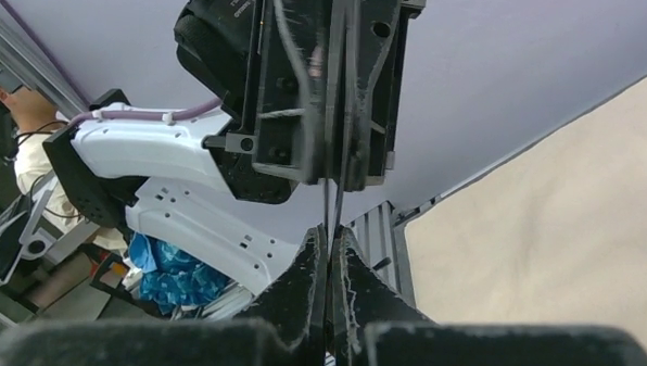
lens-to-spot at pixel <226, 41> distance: 28 cm
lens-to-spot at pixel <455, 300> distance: 54 cm
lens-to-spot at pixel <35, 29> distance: 70 cm
